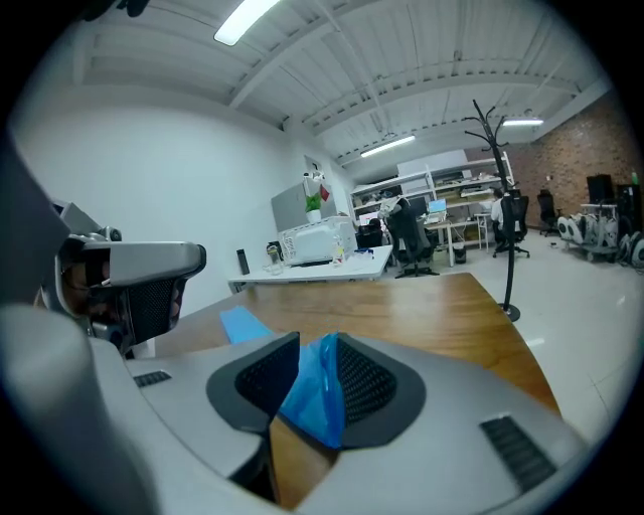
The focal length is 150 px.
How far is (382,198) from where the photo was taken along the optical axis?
331.2cm

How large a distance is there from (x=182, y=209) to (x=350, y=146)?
3.542m

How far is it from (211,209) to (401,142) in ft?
10.918

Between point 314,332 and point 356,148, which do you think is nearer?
point 314,332

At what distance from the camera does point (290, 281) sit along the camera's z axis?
2.453ft

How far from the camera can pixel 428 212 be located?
2383mm

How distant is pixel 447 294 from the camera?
283 millimetres

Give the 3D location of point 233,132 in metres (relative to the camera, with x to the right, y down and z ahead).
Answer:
(-0.944, -1.350, 1.242)

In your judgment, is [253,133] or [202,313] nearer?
[202,313]

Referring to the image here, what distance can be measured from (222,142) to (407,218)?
2204 millimetres

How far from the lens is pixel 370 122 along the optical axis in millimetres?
2216

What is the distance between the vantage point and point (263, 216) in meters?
1.542

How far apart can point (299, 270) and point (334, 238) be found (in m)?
0.302

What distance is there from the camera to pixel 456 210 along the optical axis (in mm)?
2560

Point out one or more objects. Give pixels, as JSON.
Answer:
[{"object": "bag", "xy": [311, 398]}]

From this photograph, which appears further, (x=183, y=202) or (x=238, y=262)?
(x=238, y=262)

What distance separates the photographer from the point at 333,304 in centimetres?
40.4

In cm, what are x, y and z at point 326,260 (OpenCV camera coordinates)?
(3.4, 2.3, 87.2)
